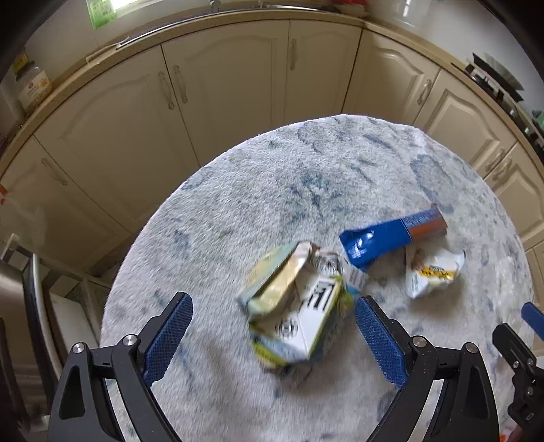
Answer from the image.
Question: Would you say the point at 213,154 or the point at 444,272 is farther from the camera?
Answer: the point at 213,154

Question: What distance separates the point at 316,350 from the camera? Measure in inches.
Answer: 3.8 inches

Question: Find the distance between the point at 345,384 and the camera. Measure in inches.
Answer: 4.2 inches

Question: If I'm looking through this camera, how far away is the point at 375,144? Measure in inches.
Answer: 7.4 inches

